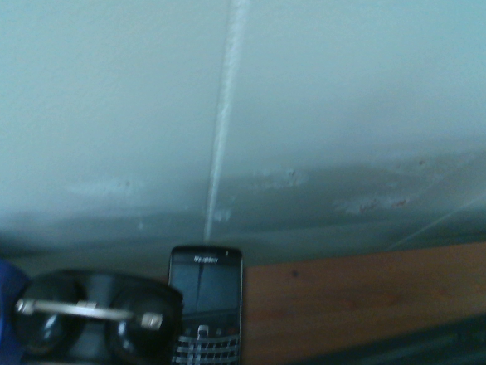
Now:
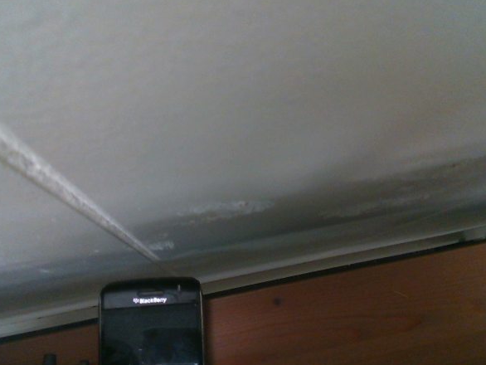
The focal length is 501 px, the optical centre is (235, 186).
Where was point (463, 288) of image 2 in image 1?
[432, 278]
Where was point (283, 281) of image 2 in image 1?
[300, 261]
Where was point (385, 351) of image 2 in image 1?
[372, 317]
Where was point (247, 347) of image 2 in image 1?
[271, 304]
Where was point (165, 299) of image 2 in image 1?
[216, 260]
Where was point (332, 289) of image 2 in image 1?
[336, 269]
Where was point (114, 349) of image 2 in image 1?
[178, 291]
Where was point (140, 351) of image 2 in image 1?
[197, 294]
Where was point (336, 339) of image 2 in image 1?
[336, 305]
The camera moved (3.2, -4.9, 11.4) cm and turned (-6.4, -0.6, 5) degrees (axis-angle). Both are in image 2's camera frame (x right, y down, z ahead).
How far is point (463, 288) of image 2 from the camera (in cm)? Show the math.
In image 1: (432, 278)
Lens distortion: small
With the camera's turn undone = (432, 278) rotated by (6.4, 0.6, -5) degrees = (440, 204)
Parallax in y = 204 - 288 = -84 px
Pixels from centre = 204 - 186 = 18 px
Depth = (focal length × move down - pixels from centre × move ahead) / parallax = (501 × (-4.9) - 18 × 11.4) / (-84) = (-2454.9 - 205.2) / (-84) = -2660.1 / (-84) = 31.7 cm
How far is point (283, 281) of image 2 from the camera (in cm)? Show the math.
In image 1: (300, 261)
Lens distortion: small
With the camera's turn undone = (300, 261) rotated by (6.4, 0.6, -5) degrees = (308, 199)
Parallax in y = 199 - 281 = -82 px
Pixels from centre = 199 - 186 = 13 px
Depth = (focal length × move down - pixels from centre × move ahead) / parallax = (501 × (-4.9) - 13 × 11.4) / (-82) = (-2454.9 - 148.2) / (-82) = -2603.1 / (-82) = 31.7 cm
